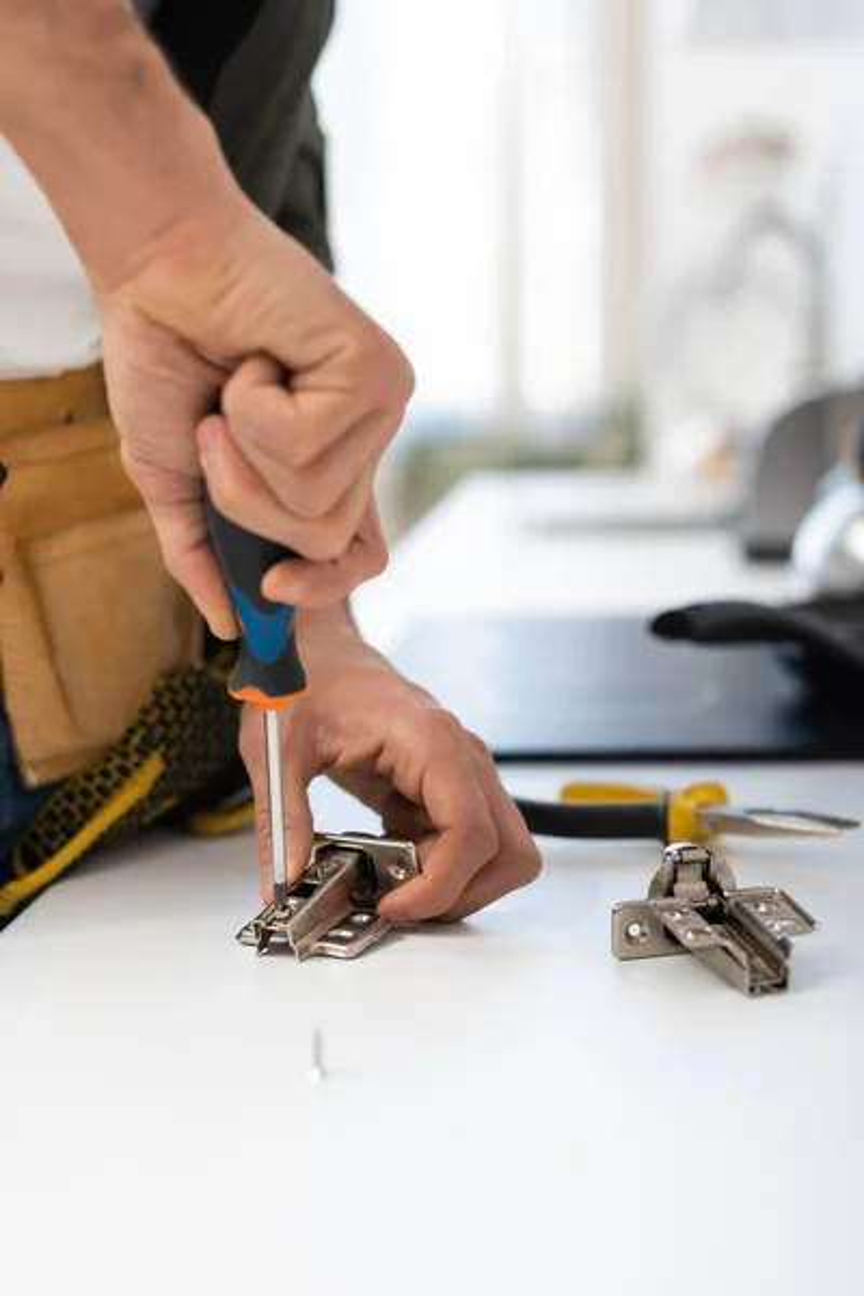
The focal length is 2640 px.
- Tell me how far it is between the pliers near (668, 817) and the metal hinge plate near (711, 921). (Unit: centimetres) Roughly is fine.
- Roughly 12 cm.
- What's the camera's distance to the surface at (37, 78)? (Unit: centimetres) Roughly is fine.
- Roughly 79 cm.
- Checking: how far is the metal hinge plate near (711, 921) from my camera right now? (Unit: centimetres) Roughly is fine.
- Roughly 92 cm.
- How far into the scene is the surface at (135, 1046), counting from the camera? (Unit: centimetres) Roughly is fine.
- Roughly 85 cm.
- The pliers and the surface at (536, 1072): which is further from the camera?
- The pliers.
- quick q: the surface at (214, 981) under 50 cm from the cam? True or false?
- False.
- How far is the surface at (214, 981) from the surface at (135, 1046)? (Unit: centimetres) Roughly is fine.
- Roughly 6 cm.
